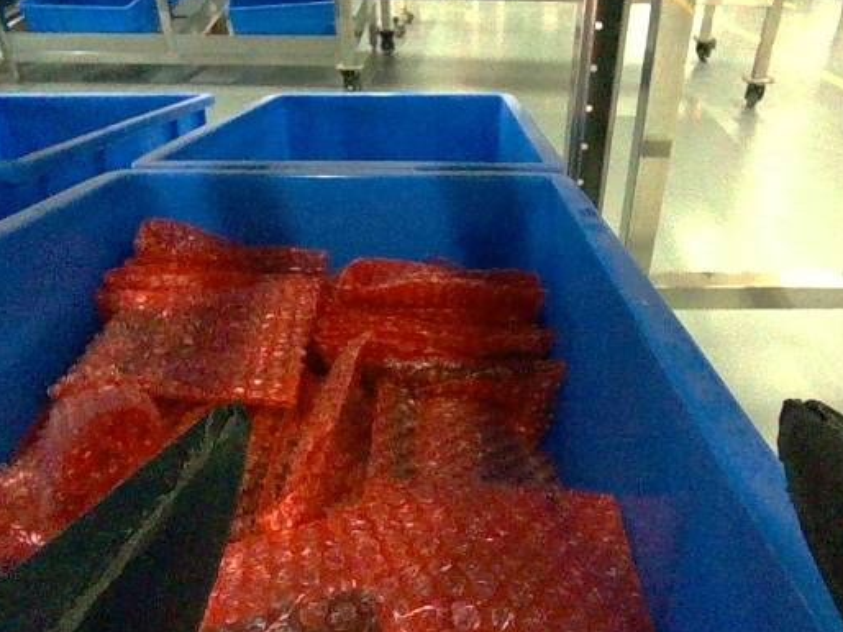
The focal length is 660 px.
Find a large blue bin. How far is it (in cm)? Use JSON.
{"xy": [469, 128], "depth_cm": 95.5}
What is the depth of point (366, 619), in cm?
21.0
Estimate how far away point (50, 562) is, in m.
0.067
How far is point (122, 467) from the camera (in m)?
0.294
